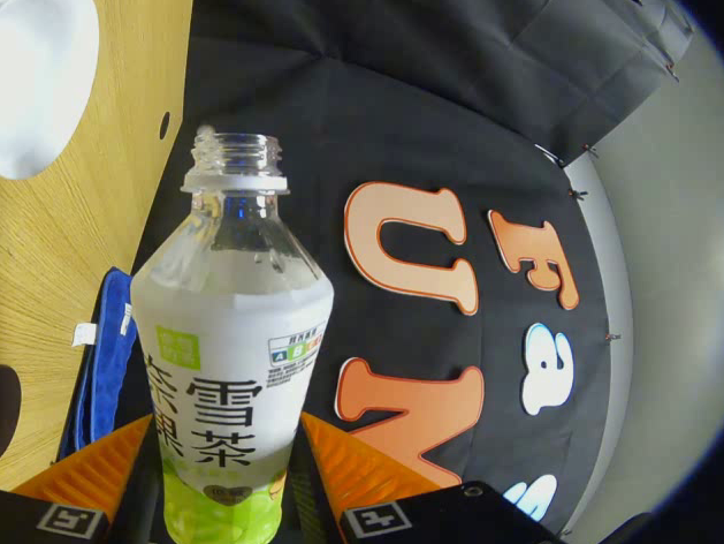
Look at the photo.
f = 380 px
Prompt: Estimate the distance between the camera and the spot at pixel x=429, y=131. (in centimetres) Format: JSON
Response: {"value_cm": 89}

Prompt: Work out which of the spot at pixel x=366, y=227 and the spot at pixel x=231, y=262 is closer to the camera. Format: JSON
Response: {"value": "spot at pixel x=231, y=262"}

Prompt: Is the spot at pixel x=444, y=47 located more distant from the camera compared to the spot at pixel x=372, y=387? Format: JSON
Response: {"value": true}

